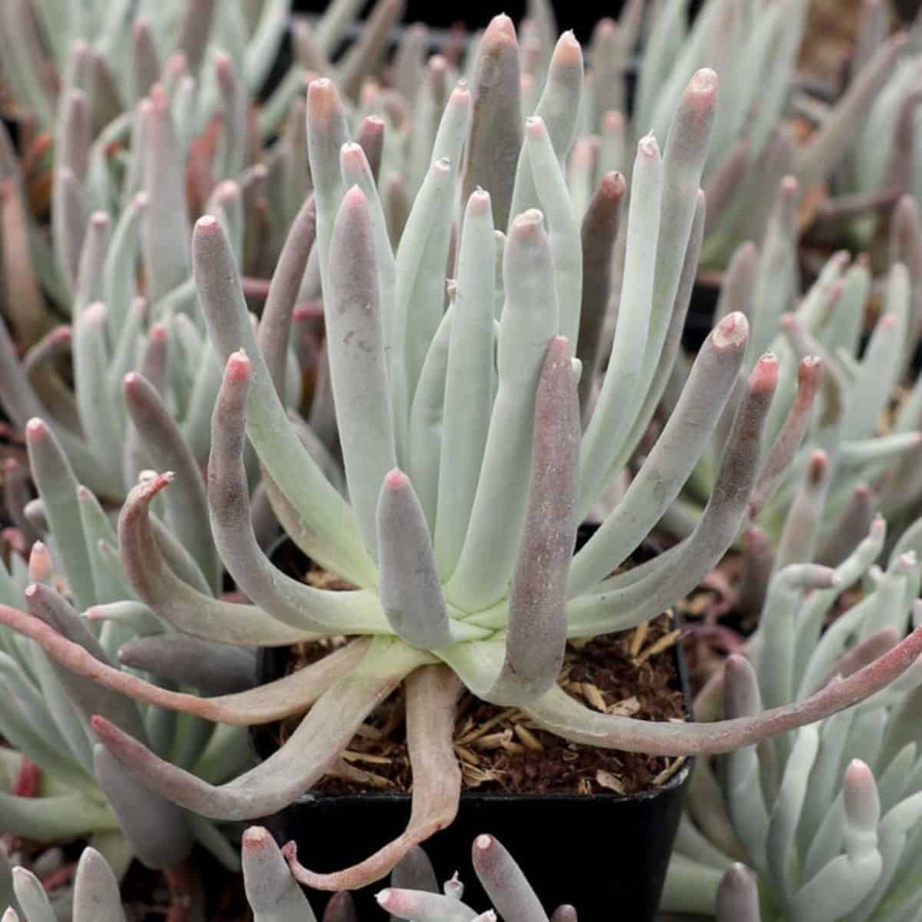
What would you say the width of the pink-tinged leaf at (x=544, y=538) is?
1.0 cm.
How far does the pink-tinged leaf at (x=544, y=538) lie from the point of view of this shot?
36.4 cm.
